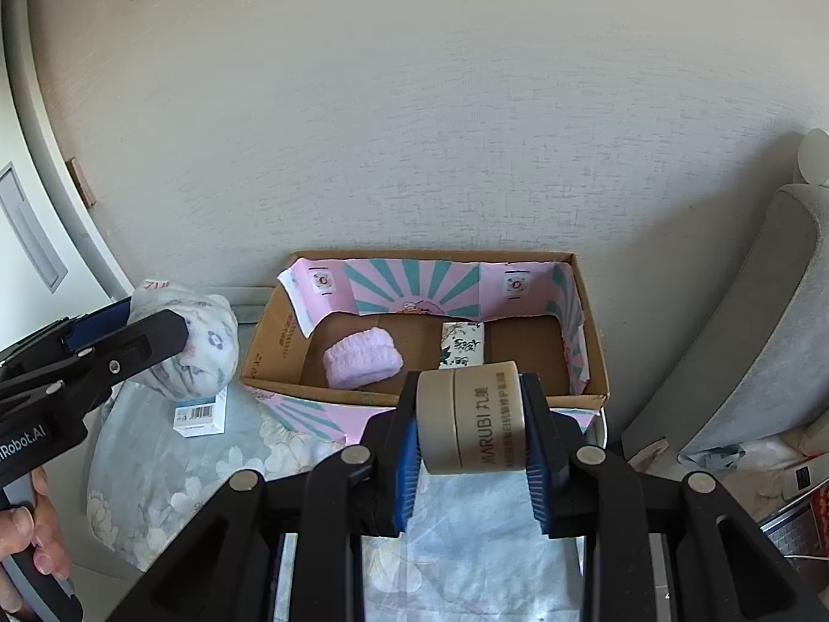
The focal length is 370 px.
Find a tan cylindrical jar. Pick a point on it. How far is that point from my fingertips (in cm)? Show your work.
Where the fingertips would meet: pixel (472, 391), depth ≈ 12.9 cm
Tan cylindrical jar: pixel (473, 421), depth ≈ 9.5 cm
Forward = object depth − fingertip depth = 9.5 − 12.9 = -3.4 cm
Right of the fingertips ≈ 0.0 cm
Down from the fingertips ≈ -0.1 cm
Straight-line distance = √(forward² + right² + down²) = √((-3.4)² + 0.0² + (-0.1)²) = 3.4 cm
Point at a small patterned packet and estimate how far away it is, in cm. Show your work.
Location: (462, 344)
Edges: (440, 345), (484, 345)
Size in the image = 484 − 440 = 44 px
True size ≈ 4.7 cm
Depth = focal length × true size / size in the image = 370 × 4.7 / 44 = 39.5 cm
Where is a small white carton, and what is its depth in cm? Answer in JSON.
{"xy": [200, 413], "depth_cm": 33.1}
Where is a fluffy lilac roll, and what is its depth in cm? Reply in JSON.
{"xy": [363, 359], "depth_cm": 37.1}
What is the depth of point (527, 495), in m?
0.304
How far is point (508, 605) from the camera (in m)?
0.231
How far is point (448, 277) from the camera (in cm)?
40.1
